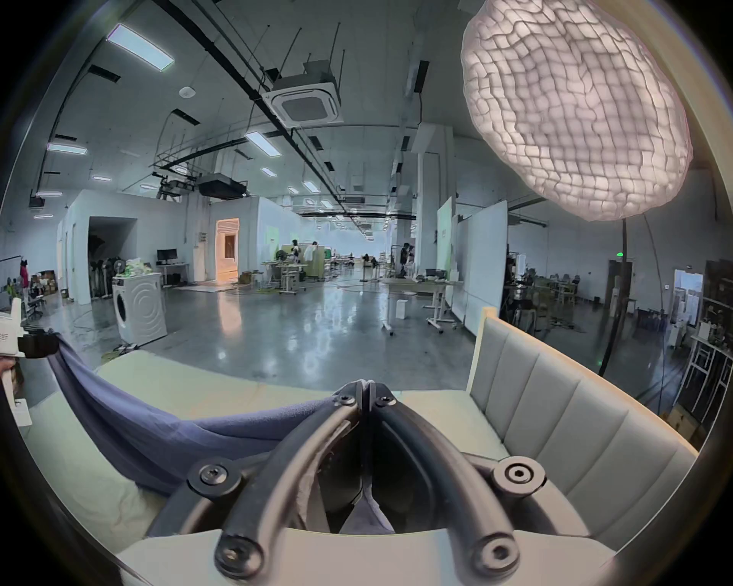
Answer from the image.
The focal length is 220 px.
Relative to the camera, the surface at x=334, y=117 sits at a depth of 2.6 meters.
Looking through the camera, the surface at x=215, y=367 is about 1.7 meters away.
Of the two, the surface at x=452, y=187 and the surface at x=332, y=372, the farther is the surface at x=452, y=187.
